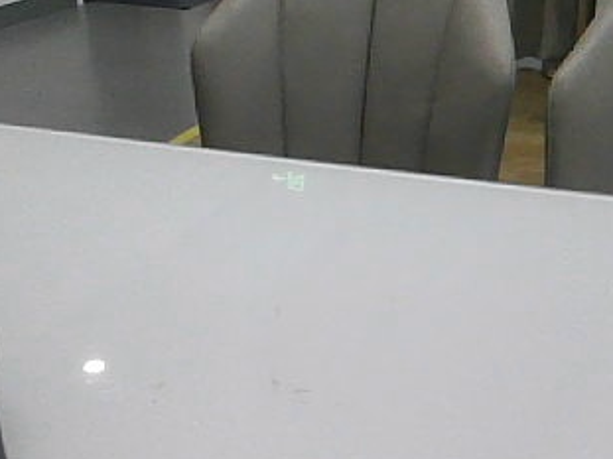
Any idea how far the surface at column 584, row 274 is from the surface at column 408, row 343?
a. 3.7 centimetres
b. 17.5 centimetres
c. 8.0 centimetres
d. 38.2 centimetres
b.
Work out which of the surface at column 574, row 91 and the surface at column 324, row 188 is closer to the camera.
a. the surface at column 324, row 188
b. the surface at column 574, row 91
a.
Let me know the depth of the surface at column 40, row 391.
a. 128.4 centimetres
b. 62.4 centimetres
b.
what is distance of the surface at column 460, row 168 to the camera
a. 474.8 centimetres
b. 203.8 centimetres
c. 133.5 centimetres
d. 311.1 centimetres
c.
